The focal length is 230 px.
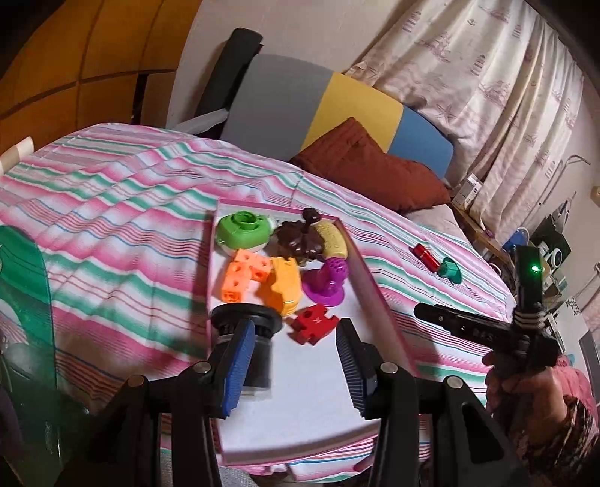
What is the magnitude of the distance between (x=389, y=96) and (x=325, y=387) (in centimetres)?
126.8

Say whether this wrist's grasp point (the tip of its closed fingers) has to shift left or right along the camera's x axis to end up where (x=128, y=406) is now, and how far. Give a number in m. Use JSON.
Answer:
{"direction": "left", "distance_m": 0.053}

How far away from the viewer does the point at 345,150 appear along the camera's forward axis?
23.73 inches

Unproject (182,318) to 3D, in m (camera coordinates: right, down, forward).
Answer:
(-0.103, 0.052, 0.187)

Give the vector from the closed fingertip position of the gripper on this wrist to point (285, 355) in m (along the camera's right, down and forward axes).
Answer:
(-0.009, 0.050, 0.065)

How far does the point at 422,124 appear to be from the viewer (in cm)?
86.9

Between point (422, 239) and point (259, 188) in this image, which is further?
point (422, 239)

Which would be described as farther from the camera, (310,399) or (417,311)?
(417,311)

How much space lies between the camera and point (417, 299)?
1.099ft

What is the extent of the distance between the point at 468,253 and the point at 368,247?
0.53 meters

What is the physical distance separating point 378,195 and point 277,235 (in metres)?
0.47

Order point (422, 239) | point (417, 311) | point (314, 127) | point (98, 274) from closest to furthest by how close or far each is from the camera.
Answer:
1. point (98, 274)
2. point (417, 311)
3. point (422, 239)
4. point (314, 127)

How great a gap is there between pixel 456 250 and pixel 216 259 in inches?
27.66

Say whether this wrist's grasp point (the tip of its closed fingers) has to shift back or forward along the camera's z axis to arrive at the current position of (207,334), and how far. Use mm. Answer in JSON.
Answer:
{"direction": "forward", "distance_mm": 26}

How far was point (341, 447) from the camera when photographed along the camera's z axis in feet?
0.42

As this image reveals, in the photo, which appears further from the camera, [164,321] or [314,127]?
[314,127]

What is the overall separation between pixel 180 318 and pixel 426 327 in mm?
320

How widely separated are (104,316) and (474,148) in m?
1.54

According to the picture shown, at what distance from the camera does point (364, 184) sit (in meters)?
0.61

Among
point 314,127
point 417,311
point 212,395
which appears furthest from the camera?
point 314,127

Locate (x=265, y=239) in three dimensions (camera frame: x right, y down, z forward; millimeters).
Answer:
(-34, -26, 266)

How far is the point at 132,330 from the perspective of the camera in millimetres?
155

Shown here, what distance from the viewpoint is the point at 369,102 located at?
82.7cm

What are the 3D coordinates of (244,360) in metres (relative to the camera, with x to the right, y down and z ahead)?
(-0.022, 0.042, 0.090)

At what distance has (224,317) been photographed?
0.15 m

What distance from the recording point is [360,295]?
0.28 metres

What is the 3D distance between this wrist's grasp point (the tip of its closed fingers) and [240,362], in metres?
0.05
